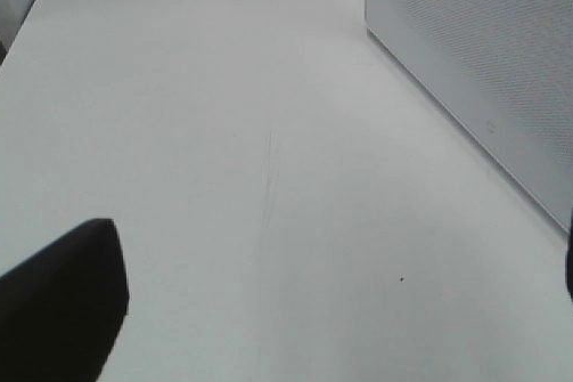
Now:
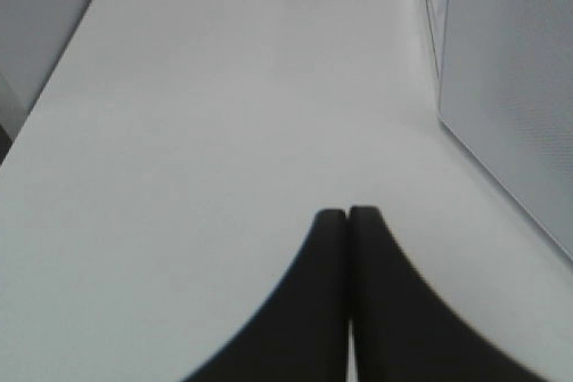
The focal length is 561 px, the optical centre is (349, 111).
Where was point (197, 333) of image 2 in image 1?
[176, 172]
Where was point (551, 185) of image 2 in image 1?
[441, 63]
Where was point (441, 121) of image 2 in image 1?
[368, 29]
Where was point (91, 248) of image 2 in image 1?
[87, 119]
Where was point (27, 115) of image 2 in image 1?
[21, 27]
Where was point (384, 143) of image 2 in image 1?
[322, 46]
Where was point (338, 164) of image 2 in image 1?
[285, 61]
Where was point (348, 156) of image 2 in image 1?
[293, 56]
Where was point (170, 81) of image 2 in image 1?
[143, 0]
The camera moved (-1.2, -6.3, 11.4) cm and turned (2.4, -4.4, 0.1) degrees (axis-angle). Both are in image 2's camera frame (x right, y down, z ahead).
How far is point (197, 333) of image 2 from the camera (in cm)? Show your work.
Same point in image 1: (176, 172)
Lens distortion: small
With the camera's turn undone = (176, 172) rotated by (-2.4, 4.4, -0.1) degrees = (222, 195)
Disparity in y = 195 − 333 = -138 px
Pixels from centre = 195 − 111 = 84 px
Depth = (focal length × move down − pixels from centre × move ahead) ÷ disparity = (561 × (-6.3) − 84 × 11.4) ÷ (-138) = (-3534.3 − 957.6) ÷ (-138) = -4491.9 ÷ (-138) = 32.5 cm
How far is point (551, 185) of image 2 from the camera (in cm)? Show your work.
Same point in image 1: (441, 63)
Lens distortion: small
With the camera's turn undone = (441, 63) rotated by (-2.4, 4.4, -0.1) degrees = (486, 86)
Disparity in y = 86 − 185 = -99 px
Pixels from centre = 86 − 111 = -25 px
Depth = (focal length × move down − pixels from centre × move ahead) ÷ disparity = (561 × (-6.3) − (-25) × 11.4) ÷ (-99) = (-3534.3 − (-285)) ÷ (-99) = -3249.3 ÷ (-99) = 32.8 cm
